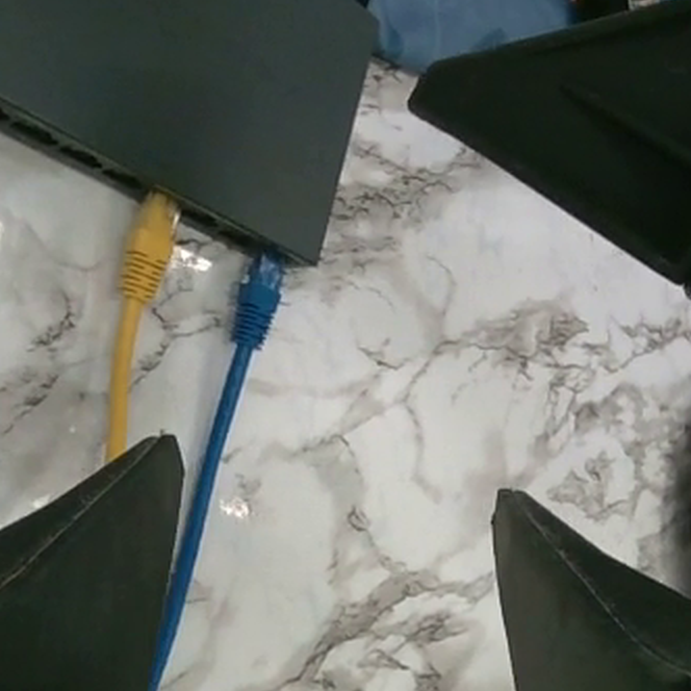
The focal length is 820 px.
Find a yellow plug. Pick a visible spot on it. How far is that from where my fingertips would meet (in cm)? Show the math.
Where the fingertips would meet: at (330, 512), depth ≈ 14.9 cm
Yellow plug: at (148, 248), depth ≈ 25.5 cm
Ahead = object depth - fingertip depth = 25.5 - 14.9 = 10.6 cm
Right of the fingertips ≈ -6.2 cm
Down from the fingertips ≈ -6.9 cm
Straight-line distance = sqrt(ahead^2 + right^2 + down^2) = sqrt(10.6^2 + (-6.2)^2 + (-6.9)^2) = 14.1 cm
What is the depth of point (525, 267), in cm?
42.7
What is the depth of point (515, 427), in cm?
42.8
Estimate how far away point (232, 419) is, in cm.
30.2
